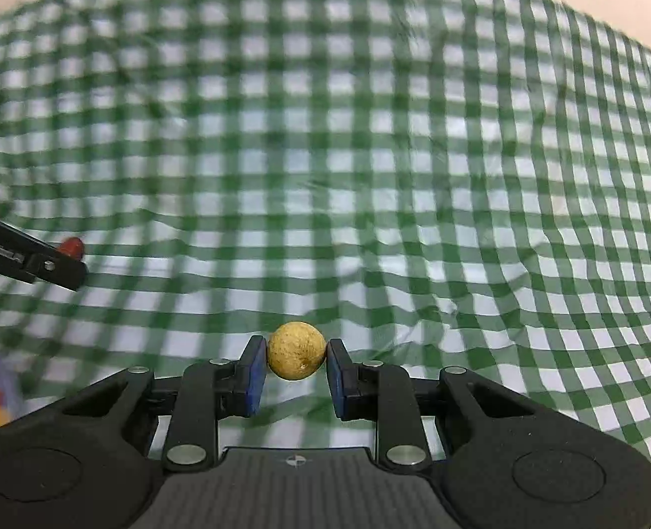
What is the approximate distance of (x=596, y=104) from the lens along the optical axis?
0.517m

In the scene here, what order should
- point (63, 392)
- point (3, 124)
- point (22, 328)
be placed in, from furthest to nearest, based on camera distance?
point (3, 124) → point (22, 328) → point (63, 392)

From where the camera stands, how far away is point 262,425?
11.23 inches

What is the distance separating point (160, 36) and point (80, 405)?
561 mm

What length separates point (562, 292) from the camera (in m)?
0.443

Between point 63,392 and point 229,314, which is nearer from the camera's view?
point 63,392

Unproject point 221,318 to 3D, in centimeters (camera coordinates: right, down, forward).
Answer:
(-11.1, 5.8, 38.6)

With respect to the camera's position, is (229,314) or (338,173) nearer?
(229,314)

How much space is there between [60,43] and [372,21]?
1.662 feet

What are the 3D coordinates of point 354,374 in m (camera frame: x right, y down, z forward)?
(0.009, 0.032, 0.106)

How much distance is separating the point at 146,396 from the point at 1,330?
421mm

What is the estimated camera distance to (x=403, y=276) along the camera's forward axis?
452mm

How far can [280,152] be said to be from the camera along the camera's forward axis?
52.3 cm

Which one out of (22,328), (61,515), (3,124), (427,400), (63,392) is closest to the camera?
(61,515)

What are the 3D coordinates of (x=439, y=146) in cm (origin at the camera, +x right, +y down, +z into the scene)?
(17.5, -17.7, 52.7)

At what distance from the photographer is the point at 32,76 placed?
0.415 meters

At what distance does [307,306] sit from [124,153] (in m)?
0.364

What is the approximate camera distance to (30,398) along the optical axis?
0.860 feet

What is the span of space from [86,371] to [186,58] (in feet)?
1.455

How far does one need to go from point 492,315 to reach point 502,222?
170mm

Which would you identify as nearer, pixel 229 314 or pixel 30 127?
pixel 229 314

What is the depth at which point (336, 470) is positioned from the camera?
5.5cm

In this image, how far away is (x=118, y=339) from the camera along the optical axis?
0.345m
